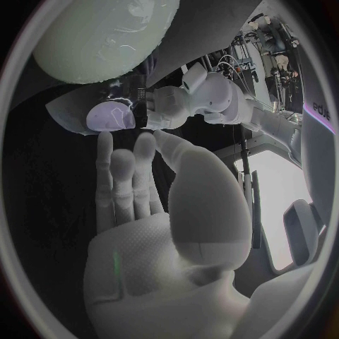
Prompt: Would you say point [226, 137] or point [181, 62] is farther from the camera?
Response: Point [226, 137].

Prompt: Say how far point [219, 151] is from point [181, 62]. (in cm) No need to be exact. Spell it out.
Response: Two hundred fifty-nine centimetres.

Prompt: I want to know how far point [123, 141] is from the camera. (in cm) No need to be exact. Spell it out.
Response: Seventy-three centimetres.

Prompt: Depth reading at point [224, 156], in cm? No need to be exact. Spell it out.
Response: Two hundred twenty-eight centimetres.

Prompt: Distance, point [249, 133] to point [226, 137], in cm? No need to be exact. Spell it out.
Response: Seventy-one centimetres.

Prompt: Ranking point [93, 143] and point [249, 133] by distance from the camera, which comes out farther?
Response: Point [249, 133].

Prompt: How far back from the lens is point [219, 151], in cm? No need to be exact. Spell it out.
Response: Two hundred fifty-five centimetres.

